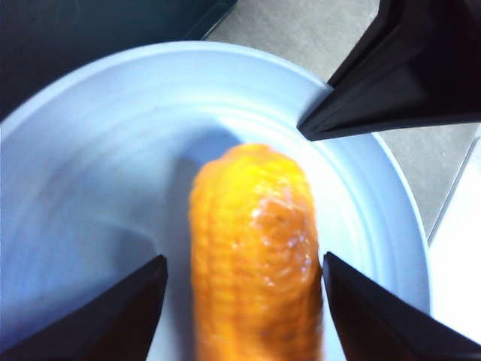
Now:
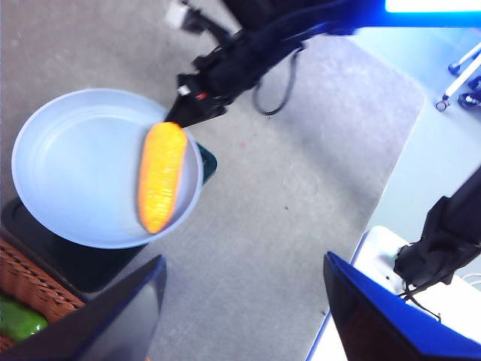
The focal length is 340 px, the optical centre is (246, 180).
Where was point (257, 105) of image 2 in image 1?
out of view
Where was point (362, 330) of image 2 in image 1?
on the gripper
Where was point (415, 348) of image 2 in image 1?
on the gripper
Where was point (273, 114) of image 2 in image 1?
out of view
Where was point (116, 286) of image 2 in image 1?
on the gripper
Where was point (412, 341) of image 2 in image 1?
on the gripper
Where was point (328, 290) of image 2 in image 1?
on the gripper
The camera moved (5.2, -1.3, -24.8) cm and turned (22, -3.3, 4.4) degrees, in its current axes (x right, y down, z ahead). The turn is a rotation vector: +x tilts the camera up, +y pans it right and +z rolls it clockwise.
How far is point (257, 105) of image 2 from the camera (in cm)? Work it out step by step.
Same point in image 1: out of view, so can't triangulate
Estimated depth ≈ 66.5 cm
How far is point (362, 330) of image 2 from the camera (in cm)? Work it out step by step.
Same point in image 1: it moves with the camera, so can't triangulate
Estimated depth ≈ 9.0 cm
